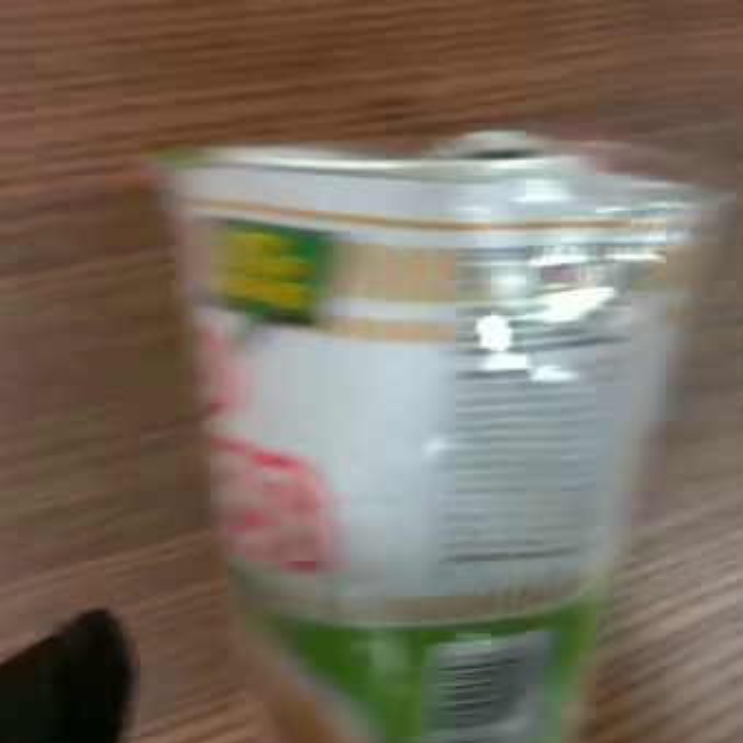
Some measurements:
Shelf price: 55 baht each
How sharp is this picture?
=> It is quite blurry, so the small print can't be read.
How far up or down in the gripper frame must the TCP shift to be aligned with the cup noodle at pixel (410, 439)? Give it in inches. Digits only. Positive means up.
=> 1.0
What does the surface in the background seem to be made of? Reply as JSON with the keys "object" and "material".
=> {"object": "background surface", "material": "wood or wood-look laminate"}
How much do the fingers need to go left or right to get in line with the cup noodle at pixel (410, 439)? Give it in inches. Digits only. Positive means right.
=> -0.2
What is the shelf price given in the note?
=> 55 baht each
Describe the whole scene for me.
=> A cup-shaped food package, mostly white with a green lower part and red markings, is seen against a brown wood-grain surface. It has gold bands, a block of small print and a barcode on its side. A dark object pokes in at the lower left corner.
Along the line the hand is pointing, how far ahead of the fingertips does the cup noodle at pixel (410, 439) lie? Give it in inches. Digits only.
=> 0.4
